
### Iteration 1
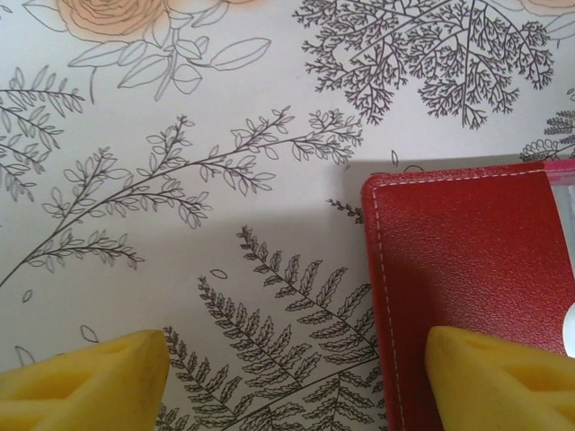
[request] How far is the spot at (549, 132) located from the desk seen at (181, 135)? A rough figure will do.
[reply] around 12 centimetres
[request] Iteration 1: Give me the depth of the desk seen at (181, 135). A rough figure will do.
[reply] around 11 centimetres

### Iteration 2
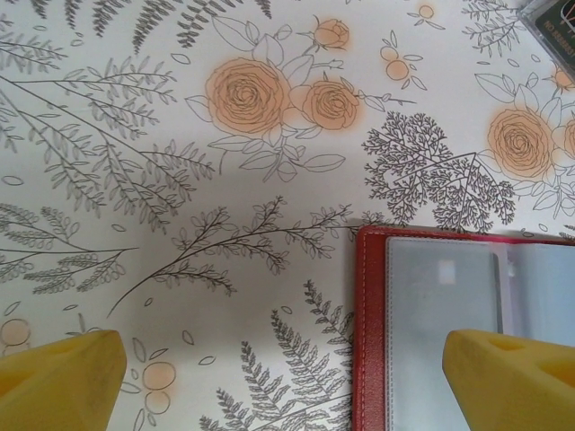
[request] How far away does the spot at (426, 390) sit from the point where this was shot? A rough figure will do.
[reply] around 15 centimetres
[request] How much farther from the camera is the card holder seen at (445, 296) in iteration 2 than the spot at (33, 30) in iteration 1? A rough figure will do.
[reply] 5 centimetres
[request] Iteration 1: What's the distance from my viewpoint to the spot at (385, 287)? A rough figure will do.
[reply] around 10 centimetres

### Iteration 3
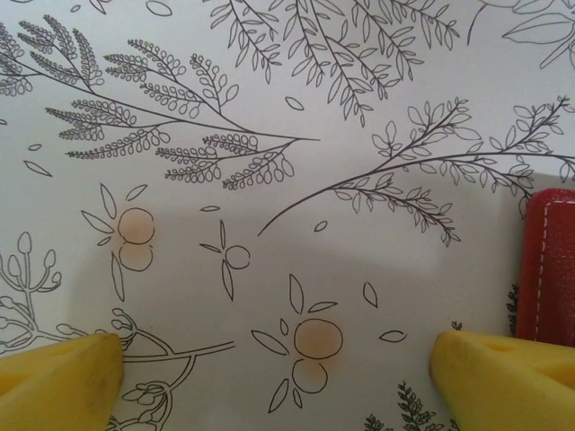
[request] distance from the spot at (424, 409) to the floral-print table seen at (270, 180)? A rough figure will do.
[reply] around 7 centimetres
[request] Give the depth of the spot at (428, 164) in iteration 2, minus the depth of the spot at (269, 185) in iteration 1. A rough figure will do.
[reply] 7 centimetres
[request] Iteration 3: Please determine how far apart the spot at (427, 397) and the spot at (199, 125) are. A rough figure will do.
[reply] around 9 centimetres
